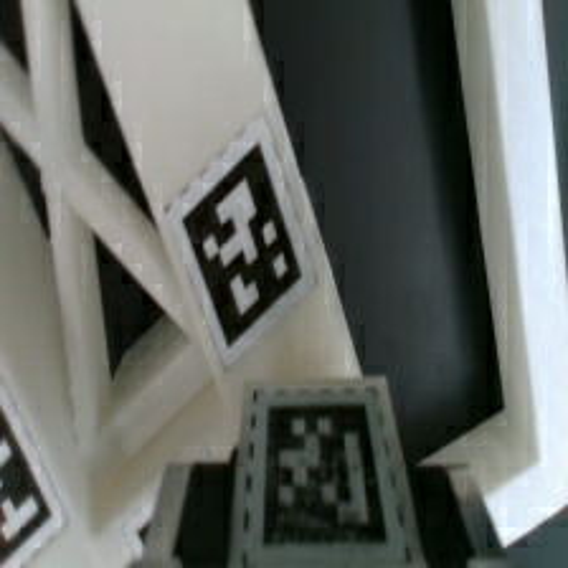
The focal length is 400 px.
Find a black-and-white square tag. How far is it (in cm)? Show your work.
Position in the image: (237, 232)
Endpoints: (185, 263), (297, 223)
Apparent span = sqrt((297 - 185)**2 + (263 - 223)**2) = 119 px
Actual span ~ 2.8 cm
Distance = focal length * actual span / apparent span = 400 * 2.8 / 119 = 9.4 cm
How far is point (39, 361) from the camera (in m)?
0.107
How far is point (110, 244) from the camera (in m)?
0.104
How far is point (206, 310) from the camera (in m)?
0.099
